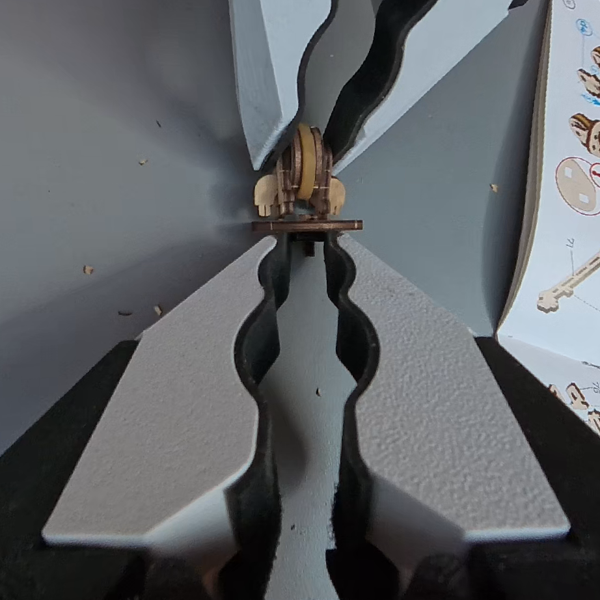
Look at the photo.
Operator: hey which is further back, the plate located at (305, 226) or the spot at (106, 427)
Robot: The plate located at (305, 226).
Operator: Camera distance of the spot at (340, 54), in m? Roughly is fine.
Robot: Roughly 0.17 meters.
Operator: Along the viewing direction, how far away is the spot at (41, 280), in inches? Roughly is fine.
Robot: Roughly 5 inches.
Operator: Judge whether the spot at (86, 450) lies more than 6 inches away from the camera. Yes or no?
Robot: No.
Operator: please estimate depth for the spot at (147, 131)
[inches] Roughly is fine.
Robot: Roughly 6 inches.
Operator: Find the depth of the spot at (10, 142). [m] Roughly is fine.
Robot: Roughly 0.14 meters.
